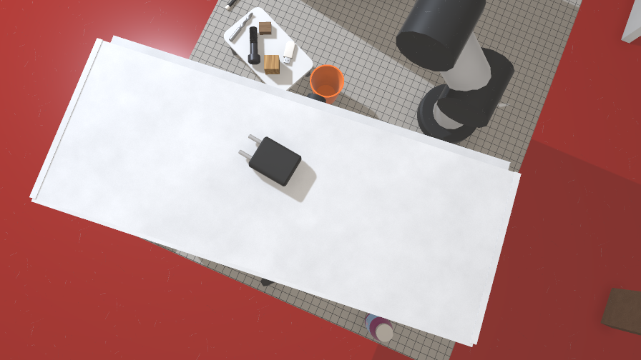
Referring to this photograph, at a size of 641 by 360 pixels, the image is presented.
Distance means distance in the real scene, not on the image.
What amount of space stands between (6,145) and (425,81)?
5.798 ft

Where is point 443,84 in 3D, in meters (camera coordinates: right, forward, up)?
(0.262, 0.987, 0.204)

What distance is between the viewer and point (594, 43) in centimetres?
203.2

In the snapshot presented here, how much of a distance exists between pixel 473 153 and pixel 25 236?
193.1 cm

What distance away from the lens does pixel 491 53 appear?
2.593ft

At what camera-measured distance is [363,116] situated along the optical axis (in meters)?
0.495

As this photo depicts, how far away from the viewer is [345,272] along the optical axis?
0.462 meters

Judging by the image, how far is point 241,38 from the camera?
0.953 m

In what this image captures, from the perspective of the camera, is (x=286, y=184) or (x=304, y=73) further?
(x=304, y=73)

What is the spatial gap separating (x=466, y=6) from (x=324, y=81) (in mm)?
390

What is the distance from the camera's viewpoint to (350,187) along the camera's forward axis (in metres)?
0.475

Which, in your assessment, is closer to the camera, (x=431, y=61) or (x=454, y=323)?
(x=454, y=323)

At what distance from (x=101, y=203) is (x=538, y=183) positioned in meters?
1.853

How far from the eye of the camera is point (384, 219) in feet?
1.544

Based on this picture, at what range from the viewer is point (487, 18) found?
104.7cm

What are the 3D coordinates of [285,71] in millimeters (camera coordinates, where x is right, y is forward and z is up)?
(-72, 945, 223)

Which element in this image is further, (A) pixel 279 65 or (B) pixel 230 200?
(A) pixel 279 65

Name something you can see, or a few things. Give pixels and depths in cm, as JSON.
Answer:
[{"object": "bottle", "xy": [379, 327], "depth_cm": 81.9}, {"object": "bolt", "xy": [253, 47], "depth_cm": 92.9}, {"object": "cube", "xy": [272, 64], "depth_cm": 91.5}, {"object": "cup", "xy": [327, 82], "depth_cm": 100.0}]
